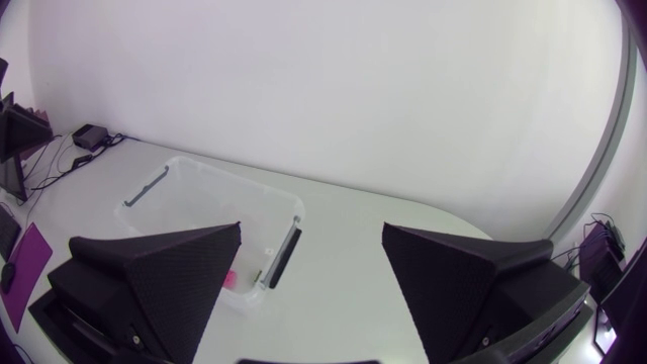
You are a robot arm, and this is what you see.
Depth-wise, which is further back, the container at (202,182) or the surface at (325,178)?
The surface at (325,178)
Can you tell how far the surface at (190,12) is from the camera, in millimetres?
442 millimetres
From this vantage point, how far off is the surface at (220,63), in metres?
0.53 metres
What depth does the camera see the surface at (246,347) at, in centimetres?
29 centimetres
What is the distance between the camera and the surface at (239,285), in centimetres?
39 centimetres
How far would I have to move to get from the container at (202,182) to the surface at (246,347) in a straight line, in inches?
12 inches
